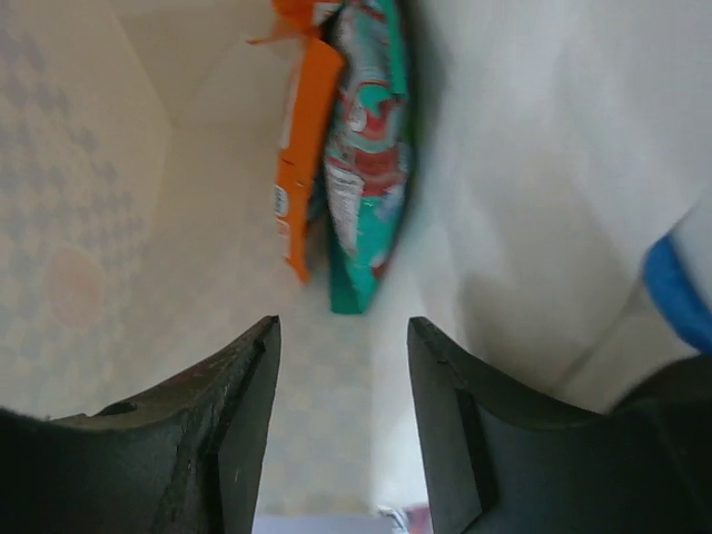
(1) I want the depth gap: how far behind pixel (478,419) is pixel (345,382) in centimetres? Format: JSON
Solution: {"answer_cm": 15.8}
(2) Say the depth of pixel (454,338). Report lengths in centimetres. Format: JSON
Solution: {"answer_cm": 17.2}
(3) Is pixel (115,374) at a shallower depth than pixel (394,92)? Format: JSON
Solution: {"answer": false}
